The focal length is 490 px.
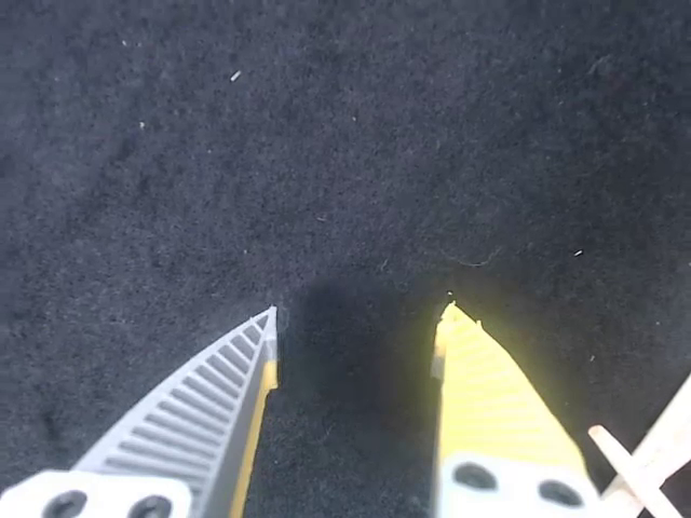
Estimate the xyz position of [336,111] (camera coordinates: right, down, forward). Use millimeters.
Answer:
(1, -35, 122)

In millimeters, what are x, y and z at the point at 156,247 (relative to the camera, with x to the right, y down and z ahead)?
(-47, -1, 130)

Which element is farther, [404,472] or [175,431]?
[404,472]

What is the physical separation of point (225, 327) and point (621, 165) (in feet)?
0.368

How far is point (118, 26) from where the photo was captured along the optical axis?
0.389 ft

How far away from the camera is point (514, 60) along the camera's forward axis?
0.120 m

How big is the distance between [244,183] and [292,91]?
0.026 metres

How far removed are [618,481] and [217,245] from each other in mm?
131

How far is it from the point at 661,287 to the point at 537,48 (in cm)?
7.2

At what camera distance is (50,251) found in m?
0.131

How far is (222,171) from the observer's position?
12.6 cm

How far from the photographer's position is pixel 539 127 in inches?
4.86

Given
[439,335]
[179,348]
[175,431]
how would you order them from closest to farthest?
1. [175,431]
2. [439,335]
3. [179,348]

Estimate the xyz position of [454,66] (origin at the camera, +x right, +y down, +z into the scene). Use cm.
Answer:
(2.9, -4.5, 12.0)

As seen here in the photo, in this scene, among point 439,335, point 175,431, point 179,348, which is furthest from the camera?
point 179,348

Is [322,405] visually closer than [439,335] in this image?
No

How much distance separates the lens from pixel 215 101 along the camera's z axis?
0.401 ft

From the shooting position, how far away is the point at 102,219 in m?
0.129

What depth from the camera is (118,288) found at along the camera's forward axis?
13.3cm

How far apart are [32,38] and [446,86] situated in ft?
0.333

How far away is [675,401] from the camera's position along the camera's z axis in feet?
0.451

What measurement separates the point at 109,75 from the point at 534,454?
0.123m
